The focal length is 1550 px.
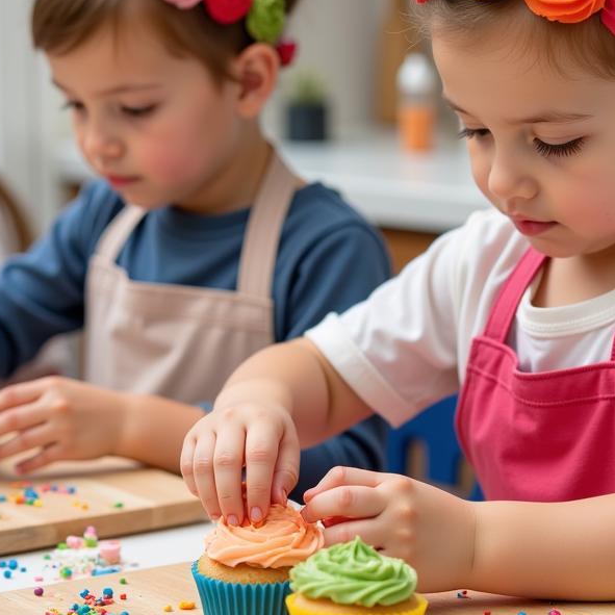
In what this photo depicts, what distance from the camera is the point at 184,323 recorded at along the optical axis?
1692 mm

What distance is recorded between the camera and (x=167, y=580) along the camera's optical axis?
1.04 meters

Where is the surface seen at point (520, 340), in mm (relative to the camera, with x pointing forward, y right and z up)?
(1252, 173, -27)

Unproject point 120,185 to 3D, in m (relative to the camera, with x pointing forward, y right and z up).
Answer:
(1.64, -0.20, 0.13)

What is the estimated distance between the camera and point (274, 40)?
5.46 ft

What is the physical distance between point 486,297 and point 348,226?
1.14 feet

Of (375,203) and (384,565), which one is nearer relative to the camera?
(384,565)

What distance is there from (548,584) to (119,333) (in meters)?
0.86

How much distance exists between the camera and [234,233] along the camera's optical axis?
1694mm

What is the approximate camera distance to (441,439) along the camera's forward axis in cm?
196

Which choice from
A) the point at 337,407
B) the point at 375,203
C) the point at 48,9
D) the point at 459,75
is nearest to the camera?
the point at 459,75

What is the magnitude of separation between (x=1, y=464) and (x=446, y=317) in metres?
0.42

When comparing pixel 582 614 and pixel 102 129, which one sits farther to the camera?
pixel 102 129

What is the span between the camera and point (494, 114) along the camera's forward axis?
1070mm

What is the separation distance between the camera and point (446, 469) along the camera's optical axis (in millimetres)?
1952

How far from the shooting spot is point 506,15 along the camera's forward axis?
106 cm

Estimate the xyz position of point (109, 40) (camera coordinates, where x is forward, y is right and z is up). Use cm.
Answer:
(156, -20, 27)

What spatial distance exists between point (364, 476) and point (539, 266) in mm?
354

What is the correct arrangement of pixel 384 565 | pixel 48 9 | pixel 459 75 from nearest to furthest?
pixel 384 565 < pixel 459 75 < pixel 48 9

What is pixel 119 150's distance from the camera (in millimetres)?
1600

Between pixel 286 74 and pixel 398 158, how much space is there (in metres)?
0.54

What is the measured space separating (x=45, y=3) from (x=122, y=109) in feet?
0.44
